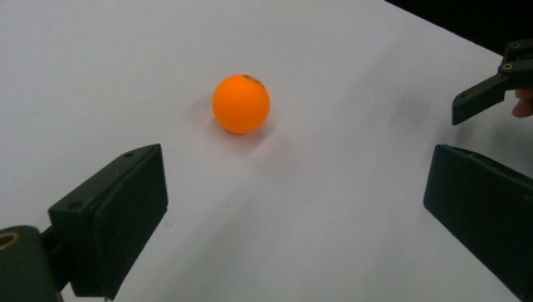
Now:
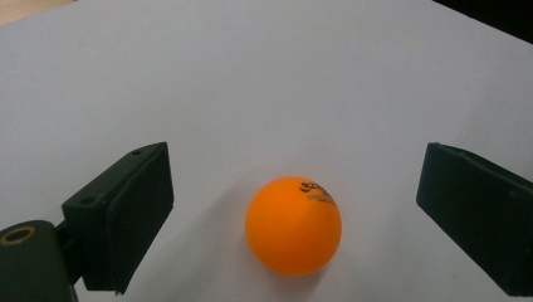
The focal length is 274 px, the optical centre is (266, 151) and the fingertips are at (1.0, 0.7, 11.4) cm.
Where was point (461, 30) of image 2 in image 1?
[377, 9]
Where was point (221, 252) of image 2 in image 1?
[198, 128]
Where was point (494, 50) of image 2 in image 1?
[399, 24]
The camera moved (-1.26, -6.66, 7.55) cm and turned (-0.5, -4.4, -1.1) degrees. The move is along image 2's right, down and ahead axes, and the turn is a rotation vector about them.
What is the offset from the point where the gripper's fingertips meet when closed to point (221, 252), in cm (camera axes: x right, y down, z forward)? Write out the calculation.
In image 1: (198, 128)
Lens distortion: small
With the camera's turn undone = (198, 128) rotated by (0.5, 4.4, 1.1) degrees = (220, 125)
Disparity in y = 125 - 252 = -127 px
Pixels from centre = 125 - 151 = -26 px
Depth = (focal length × move down - pixels from centre × move ahead) / disparity = (274 × (-6.66) - (-26) × 7.55) / (-127) = (-1824.84 - (-196.3)) / (-127) = -1628.54 / (-127) = 12.8 cm
Right of the camera = (x - centre x) × depth / focal length = (221 - 266) × 12.8 / 274 = -2.1 cm
Down from the camera = (y - centre y) × depth / focal length = (252 - 151) × 12.8 / 274 = 4.7 cm
From the fingertips = (right, down, depth) - fingertips = (-2.1, 4.7, 12.8) - (1.0, 0.7, 11.4) = (-3.1, 4.0, 1.4) cm
Is that point where the fingertips would close? no
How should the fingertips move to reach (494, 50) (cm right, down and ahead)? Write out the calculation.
In image 1: (399, 24)
Lens distortion: small
With the camera's turn undone = (399, 24) rotated by (0.5, 4.4, 1.1) degrees = (429, 19)
Disparity in x = 429 - 494 = -65 px
Pixels from centre = 429 - 266 = 163 px
Depth = (focal length × move right - pixels from centre × move ahead) / disparity = (274 × (-1.26) - 163 × 7.55) / (-65) = (-345.24 - 1230.65) / (-65) = -1575.89 / (-65) = 24.2 cm
Right of the camera ≈ 20.4 cm
Down from the camera ≈ -9.0 cm
From the fingertips = (right, down, depth) - fingertips = (20.4, -9.0, 24.2) - (1.0, 0.7, 11.4) = (19.4, -9.7, 12.8) cm
Is that point where the fingertips would close? no
